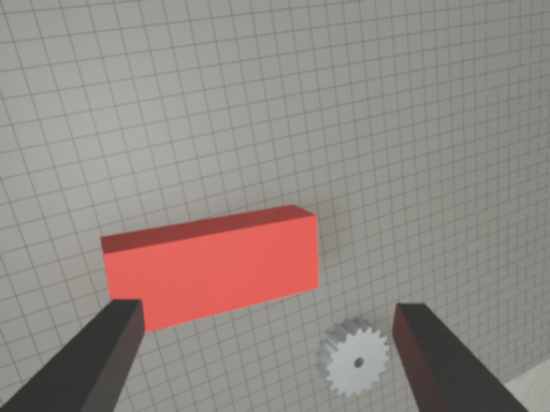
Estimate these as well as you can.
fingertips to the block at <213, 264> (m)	0.124
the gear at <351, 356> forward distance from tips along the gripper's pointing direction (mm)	152
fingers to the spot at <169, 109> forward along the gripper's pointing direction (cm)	14.5
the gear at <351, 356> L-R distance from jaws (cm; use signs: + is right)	+5.8
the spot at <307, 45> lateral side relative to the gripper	right
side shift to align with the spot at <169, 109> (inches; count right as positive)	-2.3
